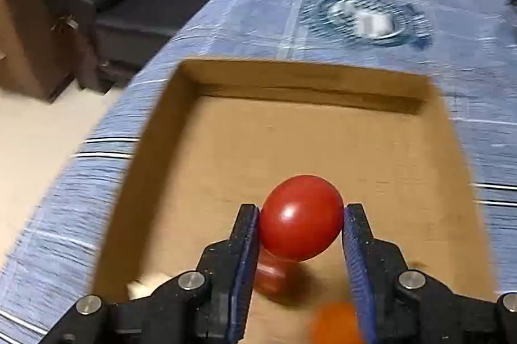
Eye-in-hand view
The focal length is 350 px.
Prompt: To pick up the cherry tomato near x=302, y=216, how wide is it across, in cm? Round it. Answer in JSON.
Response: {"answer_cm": 3}

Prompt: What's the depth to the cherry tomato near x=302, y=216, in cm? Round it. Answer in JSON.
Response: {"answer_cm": 11}

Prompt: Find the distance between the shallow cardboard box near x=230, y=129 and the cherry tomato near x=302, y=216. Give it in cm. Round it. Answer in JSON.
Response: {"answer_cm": 16}

